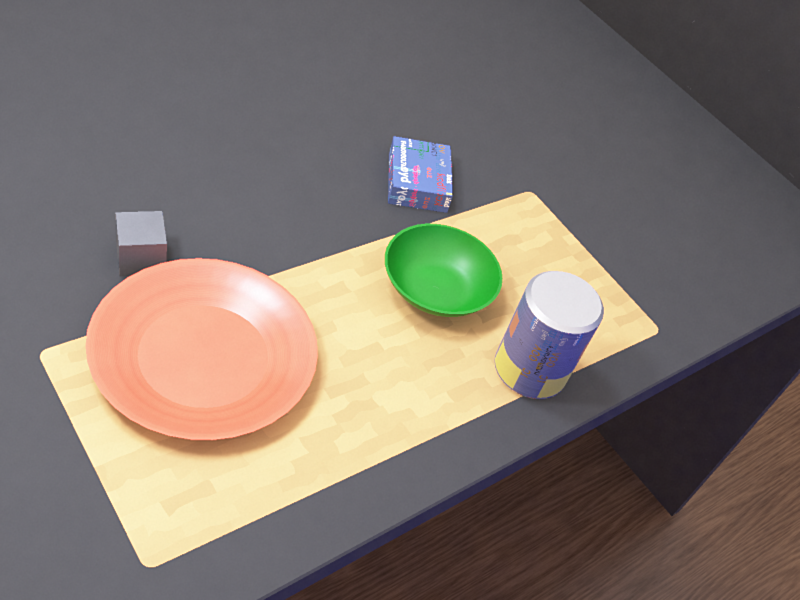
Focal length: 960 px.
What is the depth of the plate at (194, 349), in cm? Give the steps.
Actual size ≈ 20.1 cm
Opposite edges: (86, 349), (316, 349)
Size in pixels = 316 - 86 = 230 px
Depth = focal length × actual size / size in pixels = 960 × 20.1 / 230 = 83.9 cm
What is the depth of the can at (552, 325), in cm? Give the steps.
Actual size ≈ 12.3 cm
Opposite edges: (519, 393), (576, 277)
Size in pixels = √((576 - 519)² + (393 - 277)²) = 129 px
Depth = focal length × actual size / size in pixels = 960 × 12.3 / 129 = 91.5 cm
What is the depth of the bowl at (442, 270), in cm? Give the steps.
Actual size ≈ 11.9 cm
Opposite edges: (386, 270), (501, 270)
Size in pixels = 501 - 386 = 115 px
Depth = focal length × actual size / size in pixels = 960 × 11.9 / 115 = 99.3 cm
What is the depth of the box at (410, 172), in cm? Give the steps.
Actual size ≈ 6.9 cm
Opposite edges: (389, 169), (451, 179)
Size in pixels = √((451 - 389)² + (179 - 169)²) = 63 px
Depth = focal length × actual size / size in pixels = 960 × 6.9 / 63 = 105.1 cm
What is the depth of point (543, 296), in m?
0.86
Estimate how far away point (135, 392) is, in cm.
82.4
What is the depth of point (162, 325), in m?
0.88
